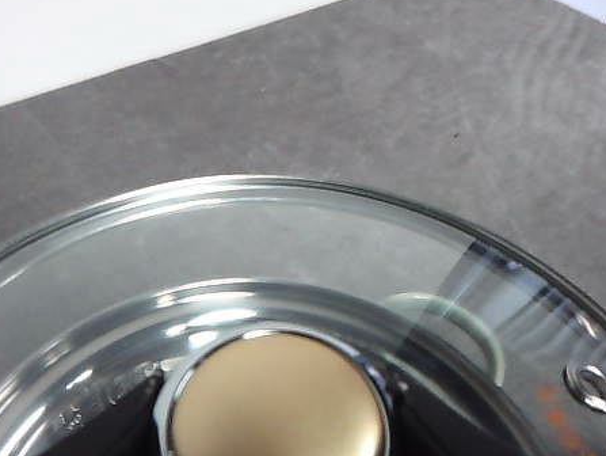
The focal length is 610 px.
**Question:** How far is the surface at <303, 341> from me, looking through this camera? Measure in inches.
**Answer:** around 4.5 inches

**Question:** How far is the surface at <382, 288> from me, looking through this camera? Measure in inches.
**Answer:** around 7.8 inches

**Question:** How far is the surface at <364, 154> from me, looking through this camera? Measure in inches.
**Answer:** around 24.1 inches

**Question:** How far is the surface at <289, 42> from me, looking through this camera? Measure in inches.
**Answer:** around 30.1 inches

**Question:** How far is the surface at <580, 285> from me, looking through this camera? Measure in inches.
**Answer:** around 20.0 inches

**Question:** How far is the surface at <514, 166> from me, looking through this camera? Measure in inches.
**Answer:** around 24.2 inches

